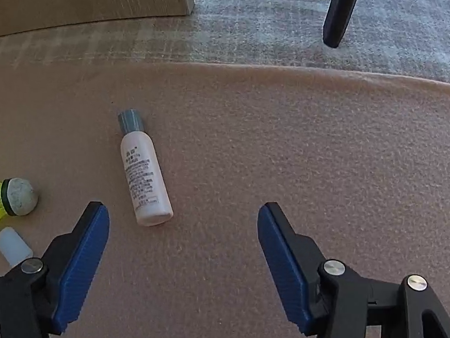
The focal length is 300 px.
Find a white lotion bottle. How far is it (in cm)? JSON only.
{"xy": [152, 206], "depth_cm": 15.7}
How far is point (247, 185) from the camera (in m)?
0.167
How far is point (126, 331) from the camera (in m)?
0.145
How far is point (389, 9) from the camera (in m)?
0.192
